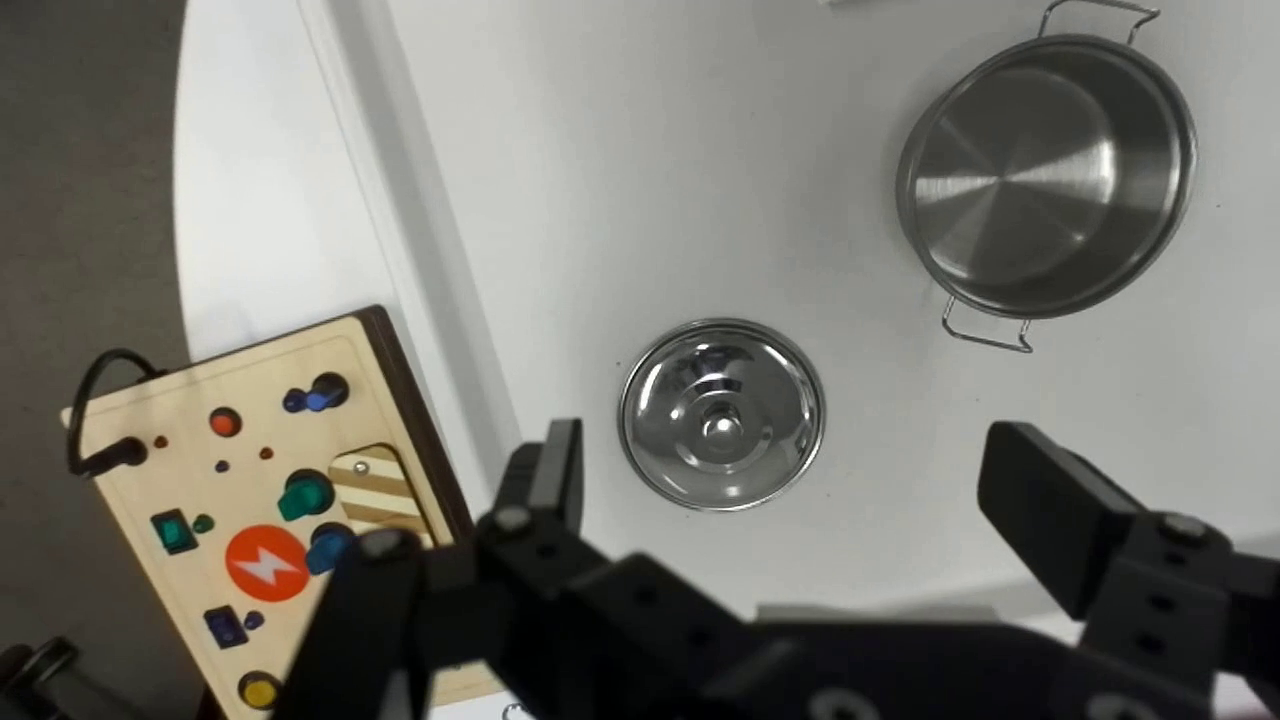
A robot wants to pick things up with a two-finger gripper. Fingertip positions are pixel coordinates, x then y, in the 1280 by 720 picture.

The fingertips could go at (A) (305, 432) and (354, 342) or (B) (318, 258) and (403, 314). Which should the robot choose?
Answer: A

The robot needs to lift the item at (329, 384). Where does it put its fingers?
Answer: [[313, 418], [346, 359]]

